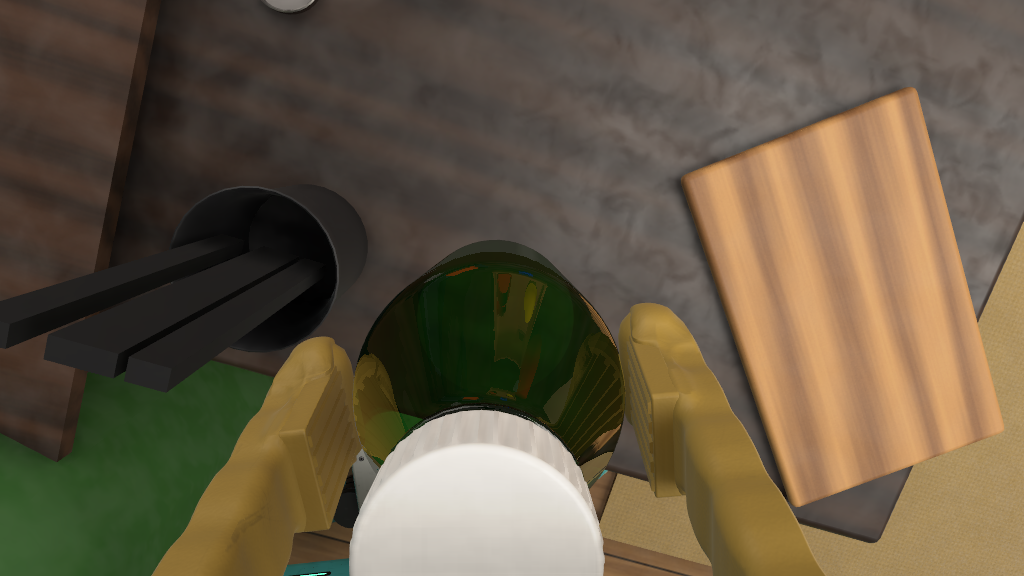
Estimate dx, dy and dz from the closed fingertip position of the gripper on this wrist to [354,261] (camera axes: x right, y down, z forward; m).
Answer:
(-0.114, -0.044, 0.341)

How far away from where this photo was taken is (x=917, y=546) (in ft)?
5.273

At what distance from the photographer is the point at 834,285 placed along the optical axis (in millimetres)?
570

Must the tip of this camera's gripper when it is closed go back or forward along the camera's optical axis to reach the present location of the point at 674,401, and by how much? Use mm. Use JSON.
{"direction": "back", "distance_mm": 40}

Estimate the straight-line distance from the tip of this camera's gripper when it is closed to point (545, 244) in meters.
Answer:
0.403

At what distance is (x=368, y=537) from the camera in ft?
0.289

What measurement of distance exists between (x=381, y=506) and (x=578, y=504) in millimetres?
25

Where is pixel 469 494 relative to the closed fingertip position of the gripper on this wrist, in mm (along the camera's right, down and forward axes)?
(1, 2, -88)

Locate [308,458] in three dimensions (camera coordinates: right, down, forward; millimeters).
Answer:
(-42, 35, 139)

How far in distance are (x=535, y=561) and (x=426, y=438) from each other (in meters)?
0.022

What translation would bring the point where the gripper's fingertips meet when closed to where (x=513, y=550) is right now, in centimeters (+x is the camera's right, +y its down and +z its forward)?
(0.6, 1.0, -8.7)

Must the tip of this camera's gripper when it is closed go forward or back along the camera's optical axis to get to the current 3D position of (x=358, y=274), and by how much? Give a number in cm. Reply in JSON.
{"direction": "forward", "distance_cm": 38.2}

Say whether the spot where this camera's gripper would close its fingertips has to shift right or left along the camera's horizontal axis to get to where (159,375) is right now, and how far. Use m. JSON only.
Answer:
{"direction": "left", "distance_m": 0.127}

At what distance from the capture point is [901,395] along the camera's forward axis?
23.29 inches

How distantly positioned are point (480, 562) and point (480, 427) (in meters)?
0.017

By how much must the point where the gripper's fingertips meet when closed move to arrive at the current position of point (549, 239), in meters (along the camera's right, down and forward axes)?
(0.038, -0.065, 0.397)

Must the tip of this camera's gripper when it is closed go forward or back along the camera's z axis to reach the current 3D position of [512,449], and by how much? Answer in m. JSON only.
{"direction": "back", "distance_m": 0.087}

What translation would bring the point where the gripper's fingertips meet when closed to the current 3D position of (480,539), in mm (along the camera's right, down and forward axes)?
(2, 9, -87)

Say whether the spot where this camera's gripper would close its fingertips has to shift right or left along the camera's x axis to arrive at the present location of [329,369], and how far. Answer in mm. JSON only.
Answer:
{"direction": "left", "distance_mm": 37}

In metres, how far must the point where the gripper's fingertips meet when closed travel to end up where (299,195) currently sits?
0.345
